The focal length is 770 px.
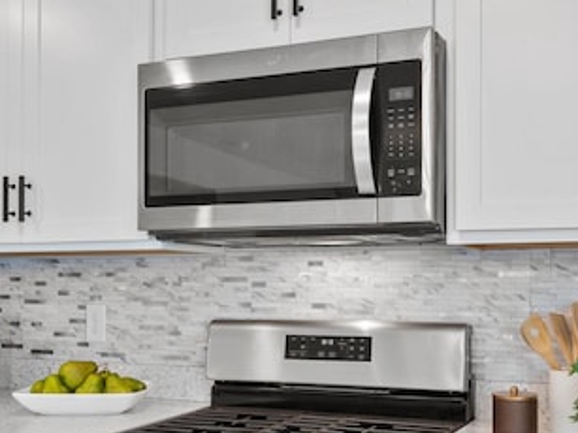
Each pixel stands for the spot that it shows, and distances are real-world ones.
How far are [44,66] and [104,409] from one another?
3.18 feet

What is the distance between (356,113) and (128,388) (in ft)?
3.49

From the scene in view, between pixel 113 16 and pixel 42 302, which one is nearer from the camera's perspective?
pixel 113 16

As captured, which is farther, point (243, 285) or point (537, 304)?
point (243, 285)

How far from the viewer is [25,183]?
230 cm

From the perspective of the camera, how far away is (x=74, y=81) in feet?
7.33

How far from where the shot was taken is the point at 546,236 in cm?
163

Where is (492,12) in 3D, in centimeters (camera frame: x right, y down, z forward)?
(45, -45, 171)

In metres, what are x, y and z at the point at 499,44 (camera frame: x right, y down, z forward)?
(0.47, -0.38, 1.69)

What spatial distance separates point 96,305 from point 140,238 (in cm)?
58

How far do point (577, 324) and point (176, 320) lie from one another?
122cm

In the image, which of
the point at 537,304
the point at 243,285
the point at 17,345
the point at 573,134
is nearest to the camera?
the point at 573,134

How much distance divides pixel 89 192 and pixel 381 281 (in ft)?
2.73

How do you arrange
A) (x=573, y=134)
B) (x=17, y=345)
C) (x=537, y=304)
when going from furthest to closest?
1. (x=17, y=345)
2. (x=537, y=304)
3. (x=573, y=134)

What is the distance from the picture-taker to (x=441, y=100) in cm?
175

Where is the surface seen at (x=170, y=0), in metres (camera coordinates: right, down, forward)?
(-0.30, -0.56, 2.11)

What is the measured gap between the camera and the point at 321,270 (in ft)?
7.26

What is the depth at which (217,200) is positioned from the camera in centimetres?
196

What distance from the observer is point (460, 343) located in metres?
1.95

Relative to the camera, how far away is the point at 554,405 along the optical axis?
1.70 metres

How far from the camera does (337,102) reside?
1812 mm

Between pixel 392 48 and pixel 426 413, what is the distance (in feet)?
3.05

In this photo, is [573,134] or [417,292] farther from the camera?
[417,292]
